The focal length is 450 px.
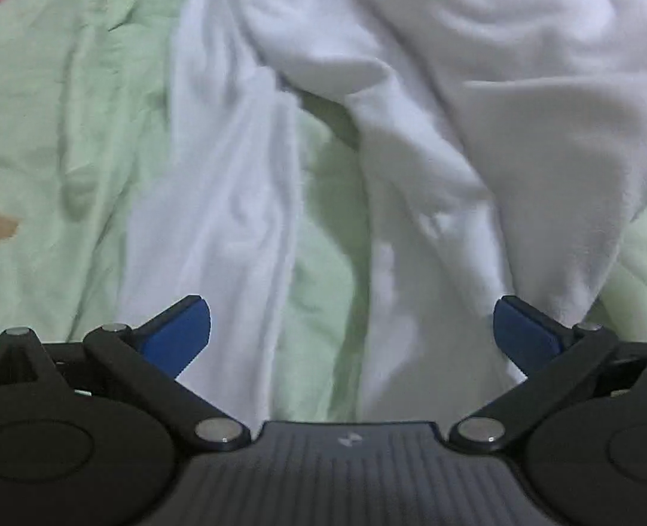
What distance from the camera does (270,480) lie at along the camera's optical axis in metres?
0.059

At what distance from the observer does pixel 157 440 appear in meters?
0.063

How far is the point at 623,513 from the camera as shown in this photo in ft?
0.148

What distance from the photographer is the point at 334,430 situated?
6.9 centimetres

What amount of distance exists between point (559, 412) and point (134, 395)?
77 millimetres

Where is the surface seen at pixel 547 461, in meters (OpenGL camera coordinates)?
(0.032, -0.031, -0.056)

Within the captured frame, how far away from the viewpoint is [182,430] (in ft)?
0.228

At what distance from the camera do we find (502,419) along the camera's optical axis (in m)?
0.069

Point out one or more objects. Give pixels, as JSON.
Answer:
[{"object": "green quilt", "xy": [44, 78]}, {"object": "white garment", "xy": [463, 24]}]

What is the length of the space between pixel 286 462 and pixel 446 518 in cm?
2.5

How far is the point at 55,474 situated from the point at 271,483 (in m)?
0.033

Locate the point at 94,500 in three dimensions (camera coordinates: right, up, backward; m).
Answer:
(-0.032, -0.035, -0.051)

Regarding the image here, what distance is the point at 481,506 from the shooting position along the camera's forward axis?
0.171 feet

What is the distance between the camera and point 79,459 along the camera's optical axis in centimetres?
5.6

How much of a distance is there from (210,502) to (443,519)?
31mm
